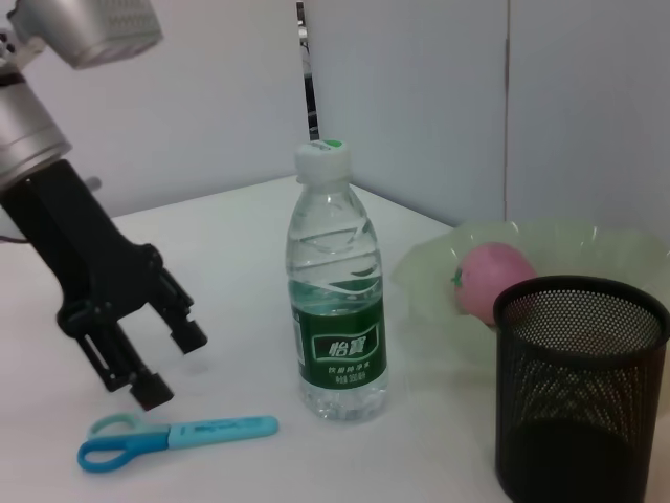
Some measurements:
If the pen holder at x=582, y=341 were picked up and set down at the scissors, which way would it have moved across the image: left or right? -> Left.
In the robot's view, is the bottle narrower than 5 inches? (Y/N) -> Y.
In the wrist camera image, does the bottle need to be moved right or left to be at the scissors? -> Left.
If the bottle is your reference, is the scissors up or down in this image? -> Down.
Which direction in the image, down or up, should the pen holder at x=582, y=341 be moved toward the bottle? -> Up.
